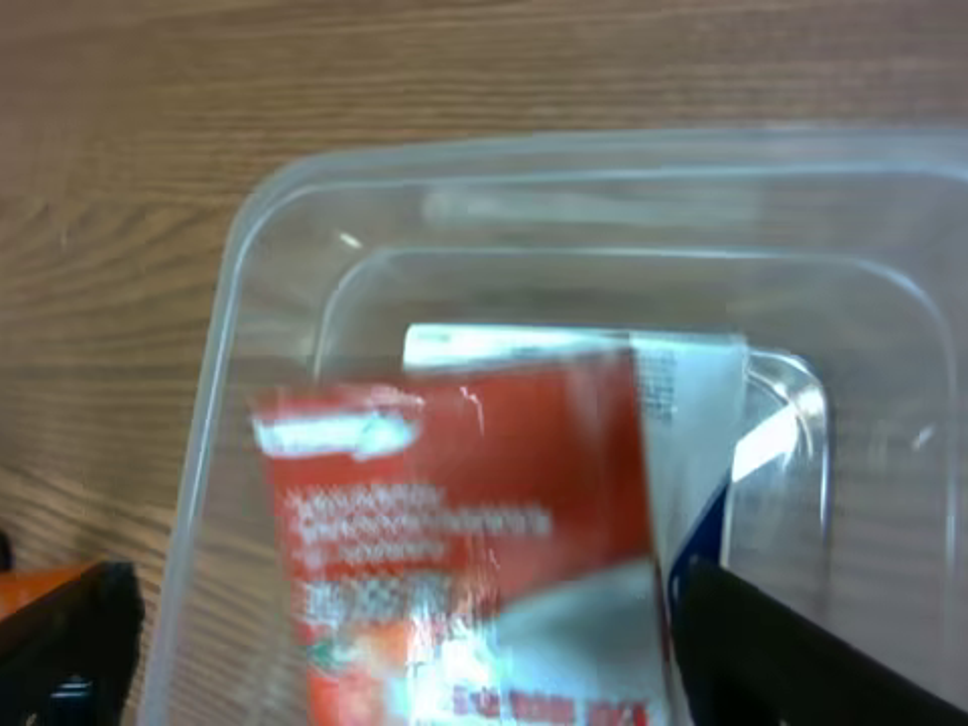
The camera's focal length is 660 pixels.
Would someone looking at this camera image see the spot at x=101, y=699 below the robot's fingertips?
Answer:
yes
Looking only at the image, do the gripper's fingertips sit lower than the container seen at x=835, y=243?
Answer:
yes
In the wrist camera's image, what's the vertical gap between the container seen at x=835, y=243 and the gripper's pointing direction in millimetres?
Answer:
up 27 mm
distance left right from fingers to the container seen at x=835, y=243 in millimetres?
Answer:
right 117 mm
